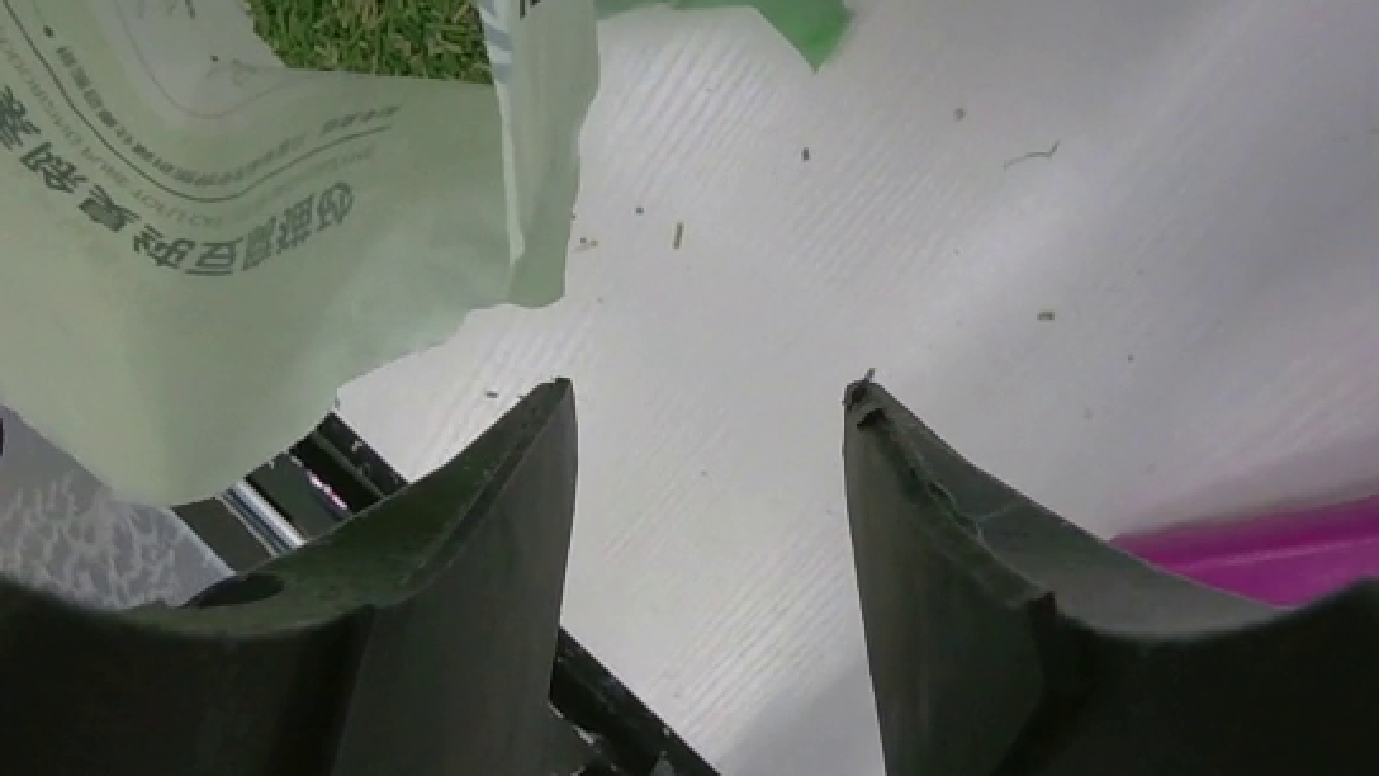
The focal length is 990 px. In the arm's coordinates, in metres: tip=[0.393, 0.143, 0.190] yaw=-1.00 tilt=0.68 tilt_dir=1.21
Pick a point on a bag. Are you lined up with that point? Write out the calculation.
Bag: pixel (178, 234)
Spot straight below the gripper: (967, 160)
Offset right in the picture ≈ -0.131 m
Offset up in the picture ≈ 0.005 m, after correcting for the viewing angle (in raw pixels, the point is below the landing spot)
Picture right, in the arm's axes = (cos(yaw), sin(yaw)) = (cos(-1.00), sin(-1.00)) = (0.540, -0.841)
Picture up, in the arm's axes = (-sin(yaw), cos(yaw)) = (0.841, 0.540)
Move = offset right * picture right + offset up * picture up = -0.131 * (0.540, -0.841) + 0.005 * (0.841, 0.540) = (-0.067, 0.113) m
New position = tip + move = (0.393, 0.143) + (-0.067, 0.113) = (0.326, 0.256) m
Distance to move = sqrt((-0.067)^2 + 0.113^2) = 0.131 m
Lined up (within 0.02 m)? 0.131 >= 0.02, so no
